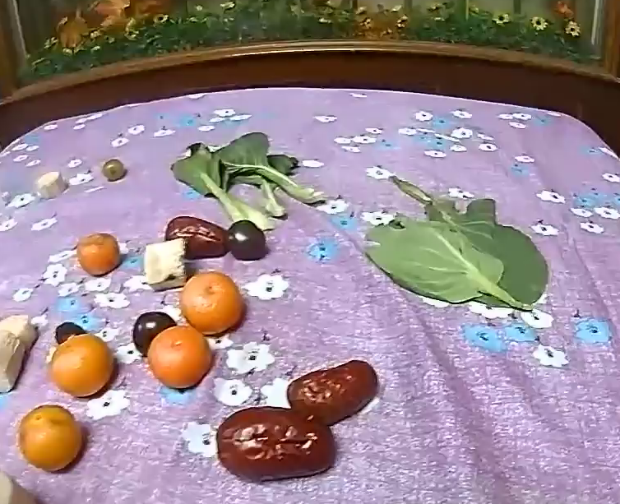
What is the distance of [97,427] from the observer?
0.706 ft

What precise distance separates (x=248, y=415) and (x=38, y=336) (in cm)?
15.9

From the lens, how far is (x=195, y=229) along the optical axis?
32.4cm

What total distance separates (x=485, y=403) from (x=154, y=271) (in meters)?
0.203

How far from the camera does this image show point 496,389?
224 mm

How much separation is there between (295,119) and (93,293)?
0.942 feet

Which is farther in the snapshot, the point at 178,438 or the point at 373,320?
the point at 373,320

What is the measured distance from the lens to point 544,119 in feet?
1.694

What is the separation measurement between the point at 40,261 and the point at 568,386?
0.352 m

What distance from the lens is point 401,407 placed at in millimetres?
217

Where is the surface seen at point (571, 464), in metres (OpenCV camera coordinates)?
(0.118, 0.088, 0.188)

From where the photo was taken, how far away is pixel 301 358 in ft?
0.803

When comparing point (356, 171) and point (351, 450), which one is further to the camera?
point (356, 171)

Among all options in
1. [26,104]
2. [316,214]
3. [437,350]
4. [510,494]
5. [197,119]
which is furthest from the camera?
[26,104]

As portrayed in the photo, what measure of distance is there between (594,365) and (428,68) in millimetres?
815

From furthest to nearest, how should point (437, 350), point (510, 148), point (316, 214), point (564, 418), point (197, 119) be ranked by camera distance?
1. point (197, 119)
2. point (510, 148)
3. point (316, 214)
4. point (437, 350)
5. point (564, 418)

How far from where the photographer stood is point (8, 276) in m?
0.325

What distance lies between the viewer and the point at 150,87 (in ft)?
3.100

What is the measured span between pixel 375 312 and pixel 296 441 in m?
0.094

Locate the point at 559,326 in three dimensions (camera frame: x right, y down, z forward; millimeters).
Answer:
(140, 36, 258)

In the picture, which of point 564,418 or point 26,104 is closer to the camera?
point 564,418

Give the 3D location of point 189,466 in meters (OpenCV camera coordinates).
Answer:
(-0.053, 0.090, 0.198)

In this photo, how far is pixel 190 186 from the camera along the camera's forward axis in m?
0.401
